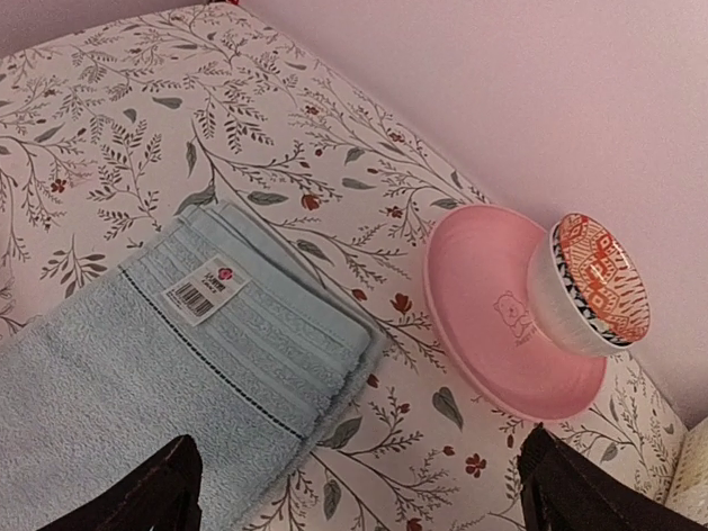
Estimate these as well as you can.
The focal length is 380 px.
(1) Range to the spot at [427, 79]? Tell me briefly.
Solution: The camera is 382 millimeters from the spot at [427, 79].
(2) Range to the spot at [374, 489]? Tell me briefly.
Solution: The camera is 197 millimeters from the spot at [374, 489].
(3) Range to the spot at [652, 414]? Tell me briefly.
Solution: The camera is 305 millimeters from the spot at [652, 414].
